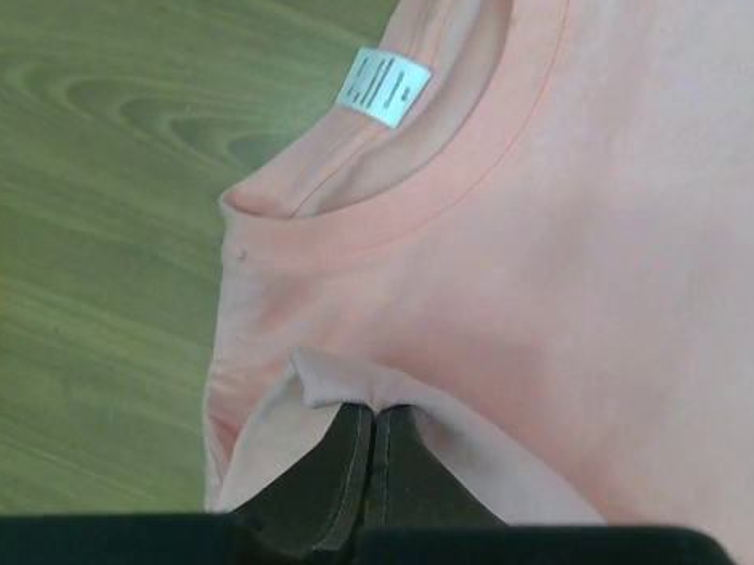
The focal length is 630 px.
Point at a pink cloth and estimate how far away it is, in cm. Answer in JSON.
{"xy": [629, 233], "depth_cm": 25.0}
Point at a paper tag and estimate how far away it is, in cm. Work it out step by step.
Pixel: (382, 87)
Edges: (370, 115), (398, 55)
Size in the image = sqrt((398 - 370)**2 + (115 - 55)**2) = 66 px
Actual size ~ 2.5 cm
Depth = focal length * actual size / size in the image = 630 * 2.5 / 66 = 23.9 cm
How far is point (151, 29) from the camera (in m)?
0.26
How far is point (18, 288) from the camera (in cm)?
29.1
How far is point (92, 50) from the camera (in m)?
0.27
